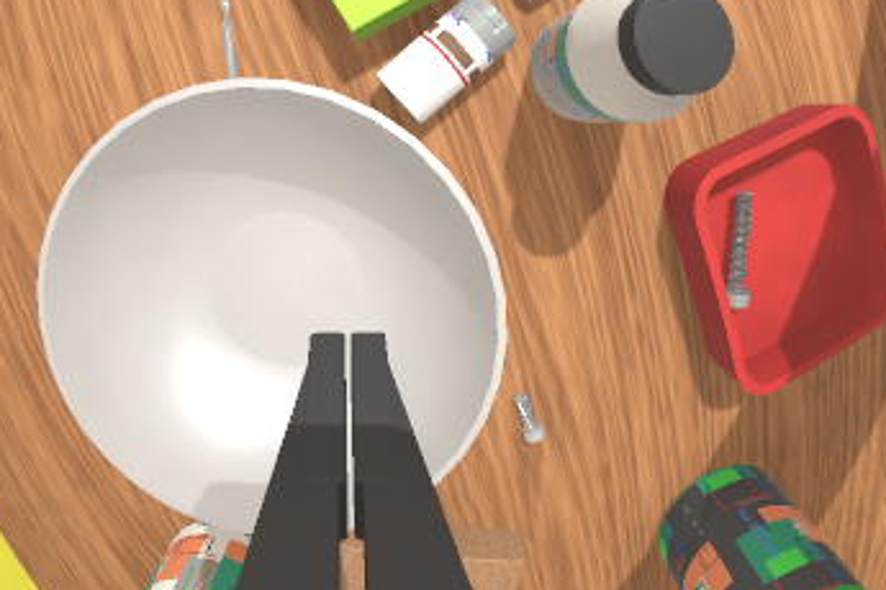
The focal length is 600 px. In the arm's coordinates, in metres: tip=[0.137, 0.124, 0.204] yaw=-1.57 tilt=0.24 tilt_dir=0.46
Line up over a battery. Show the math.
Battery: at (448, 57)
Spot straight below the gripper: (378, 246)
Gap right in the image ≈ 0.026 m
Gap up in the image ≈ 0.074 m
Image right, in the arm's axes = (cos(yaw), sin(yaw)) = (cos(-1.57), sin(-1.57)) = (0.001, -1.000)
Image up, in the arm's axes = (-sin(yaw), cos(yaw)) = (1.000, 0.001)
Move = gap right × image right + gap up × image up = 0.026 × (0.001, -1.000) + 0.074 × (1.000, 0.001) = (0.074, -0.026) m
Goal = tip + move = (0.137, 0.124) + (0.074, -0.026) = (0.211, 0.098) m
Distance to move = √(0.074² + (-0.026)²) = 0.078 m
Lined up to begin with (within 0.02 m)? 0.078 ≥ 0.02, so no
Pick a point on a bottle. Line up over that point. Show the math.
Bottle: at (633, 52)
Spot straight below the gripper: (378, 246)
Gap right in the image ≈ 0.069 m
Gap up in the image ≈ 0.071 m
Image right, in the arm's axes = (cos(yaw), sin(yaw)) = (cos(-1.57), sin(-1.57)) = (0.001, -1.000)
Image up, in the arm's axes = (-sin(yaw), cos(yaw)) = (1.000, 0.001)
Move = gap right × image right + gap up × image up = 0.069 × (0.001, -1.000) + 0.071 × (1.000, 0.001) = (0.071, -0.069) m
Goal = tip + move = (0.137, 0.124) + (0.071, -0.069) = (0.208, 0.055) m
Distance to move = √(0.071² + (-0.069)²) = 0.099 m
Lined up to begin with (within 0.02 m)? 0.099 ≥ 0.02, so no
